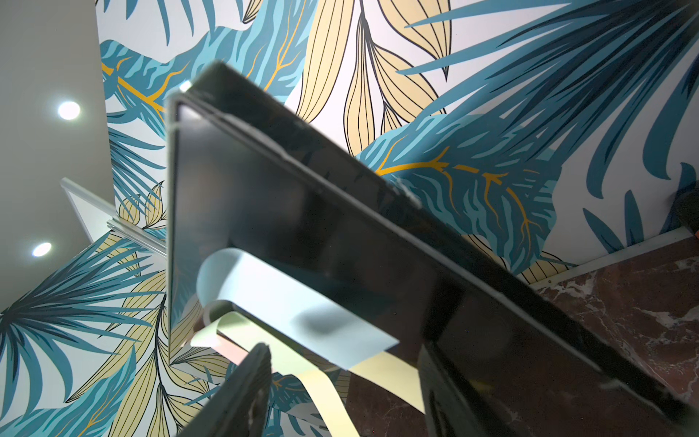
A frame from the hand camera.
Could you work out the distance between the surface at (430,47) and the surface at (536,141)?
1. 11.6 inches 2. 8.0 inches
2.
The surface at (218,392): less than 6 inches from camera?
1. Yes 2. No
1.
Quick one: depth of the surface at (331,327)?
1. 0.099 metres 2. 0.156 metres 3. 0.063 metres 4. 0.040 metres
1.
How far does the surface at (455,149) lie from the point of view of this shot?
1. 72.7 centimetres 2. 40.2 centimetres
2.
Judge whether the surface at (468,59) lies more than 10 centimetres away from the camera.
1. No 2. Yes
2.
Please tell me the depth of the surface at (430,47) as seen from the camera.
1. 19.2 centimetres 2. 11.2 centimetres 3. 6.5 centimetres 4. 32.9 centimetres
4.
